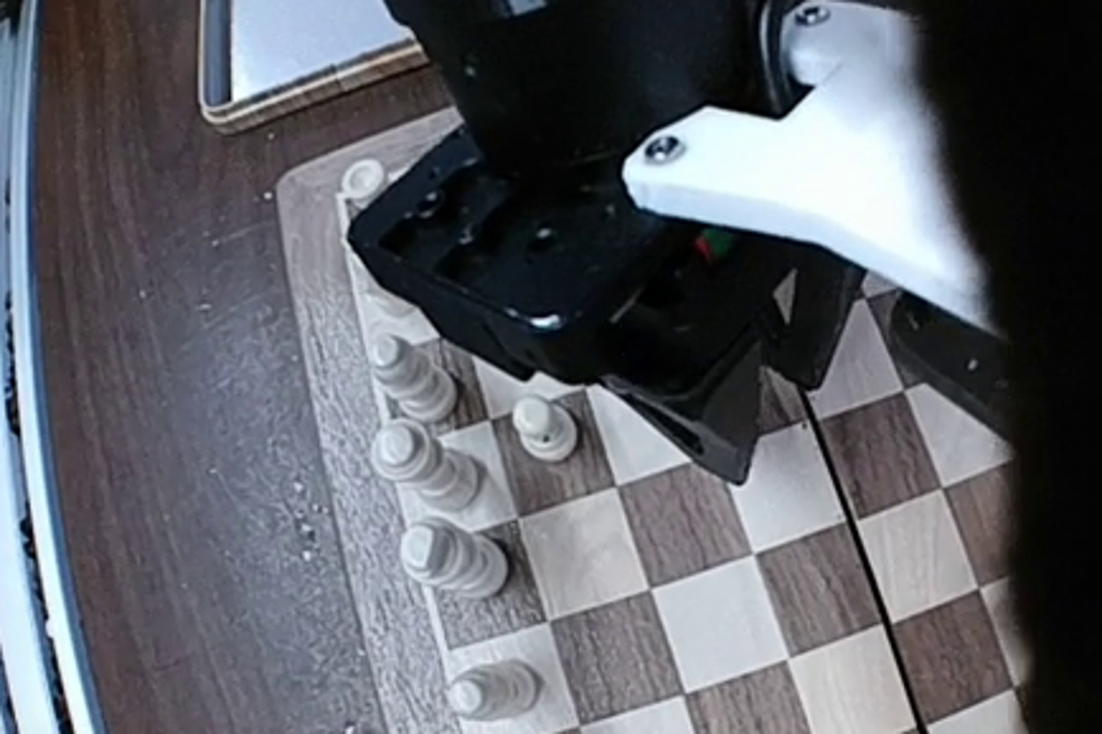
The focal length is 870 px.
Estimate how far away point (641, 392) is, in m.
0.143
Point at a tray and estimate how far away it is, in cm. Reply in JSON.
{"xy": [300, 29], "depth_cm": 33.6}
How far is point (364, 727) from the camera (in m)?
0.252
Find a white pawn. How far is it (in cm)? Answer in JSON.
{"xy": [425, 389], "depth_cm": 24.1}
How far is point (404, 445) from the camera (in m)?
0.202
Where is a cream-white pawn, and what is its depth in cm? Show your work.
Pixel: (463, 562)
Edge pixels: (443, 591), (464, 531)
Size in the image = √((464 - 443)² + (591 - 531)²) = 64 px
True size ≈ 1.5 cm
Depth = focal length · true size / size in the image = 870 · 1.5 / 64 = 20.4 cm
